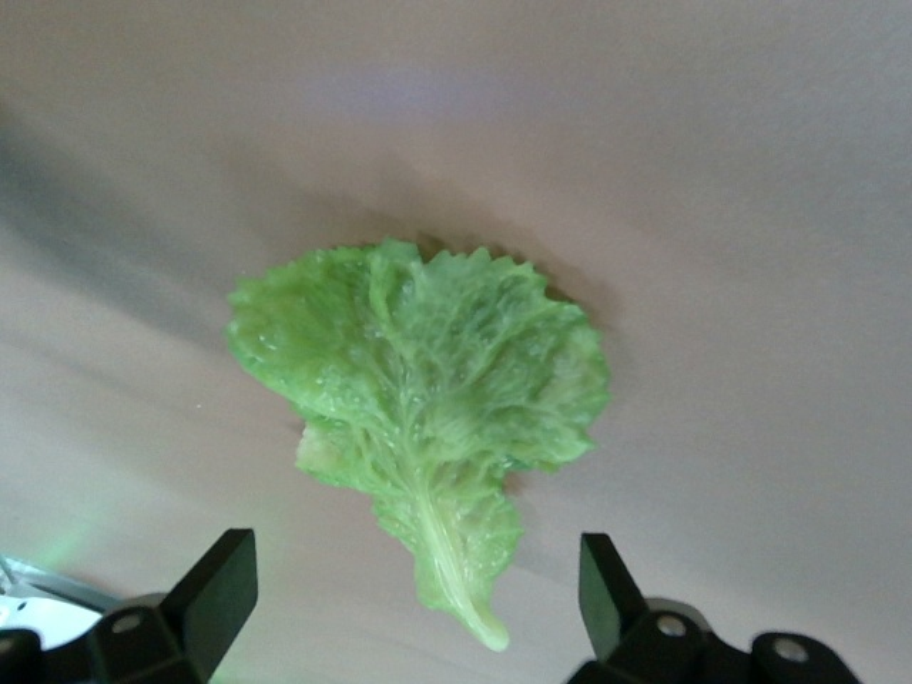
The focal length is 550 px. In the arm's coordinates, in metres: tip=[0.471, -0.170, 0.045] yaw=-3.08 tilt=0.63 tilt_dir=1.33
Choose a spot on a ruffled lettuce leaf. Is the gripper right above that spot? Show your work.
Ruffled lettuce leaf: pixel (422, 392)
Where the gripper would land: (436, 496)
Gap right in the image ≈ -0.003 m
Gap up in the image ≈ 0.041 m
Image right, in the arm's axes = (cos(yaw), sin(yaw)) = (cos(-3.08), sin(-3.08)) = (-0.998, -0.062)
Image up, in the arm's axes = (-sin(yaw), cos(yaw)) = (0.062, -0.998)
Move = gap right × image right + gap up × image up = -0.003 × (-0.998, -0.062) + 0.041 × (0.062, -0.998) = (0.006, -0.041) m
Target = tip + move = (0.471, -0.170) + (0.006, -0.041) = (0.477, -0.211) m
Distance to move = √(0.006² + (-0.041)²) = 0.041 m
Lined up (within 0.02 m)? 0.041 ≥ 0.02, so no
